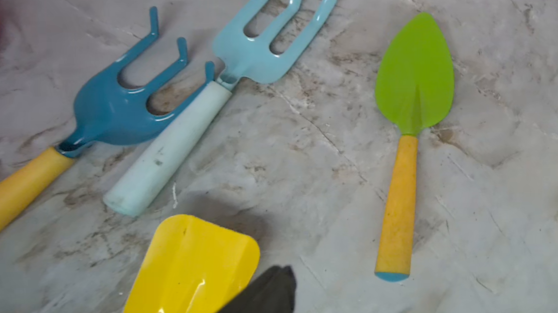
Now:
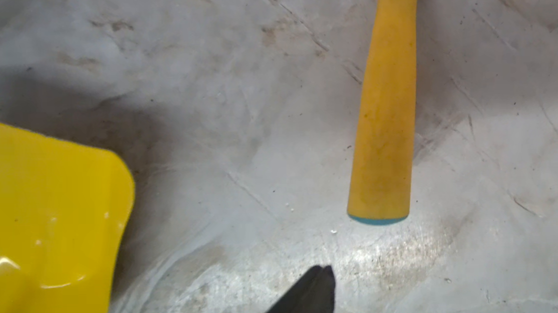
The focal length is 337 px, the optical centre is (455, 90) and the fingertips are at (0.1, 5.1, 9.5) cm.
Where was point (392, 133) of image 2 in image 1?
[402, 223]
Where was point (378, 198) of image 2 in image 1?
[394, 260]
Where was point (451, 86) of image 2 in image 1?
[435, 201]
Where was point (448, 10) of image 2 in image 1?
[434, 157]
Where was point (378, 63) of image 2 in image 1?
[396, 185]
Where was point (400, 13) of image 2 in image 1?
[408, 159]
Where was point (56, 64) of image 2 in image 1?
[221, 189]
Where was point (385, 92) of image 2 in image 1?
[399, 201]
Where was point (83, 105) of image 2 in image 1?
[229, 213]
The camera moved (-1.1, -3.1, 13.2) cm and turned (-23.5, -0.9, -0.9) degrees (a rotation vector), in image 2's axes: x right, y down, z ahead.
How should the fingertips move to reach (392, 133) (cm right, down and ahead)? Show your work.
In image 1: (402, 223)
Lens distortion: small, but non-square pixels can throw off triangulation
Estimated depth ~ 13.5 cm
Right of the camera = (x - centre x) * depth / focal length = (392 - 455) * 13.5 / 337 = -2.5 cm
Down from the camera = (y - centre y) * depth / focal length = (133 - 90) * 13.5 / 337 = 1.7 cm
Offset = (right, down, depth) - fingertips = (-2.5, 1.7, 13.5) - (0.1, 5.1, 9.5) = (-2.6, -3.4, 4.0) cm
Between the fingers? no
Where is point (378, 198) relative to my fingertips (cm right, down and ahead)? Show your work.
In image 1: (394, 260)
Lens distortion: small, but non-square pixels can throw off triangulation
Estimated depth ~ 13.0 cm
Right of the camera ~ -3.0 cm
Down from the camera ~ 3.9 cm
Offset = (right, down, depth) - fingertips = (-3.0, 3.9, 13.0) - (0.1, 5.1, 9.5) = (-3.1, -1.2, 3.5) cm
Between the fingers? no
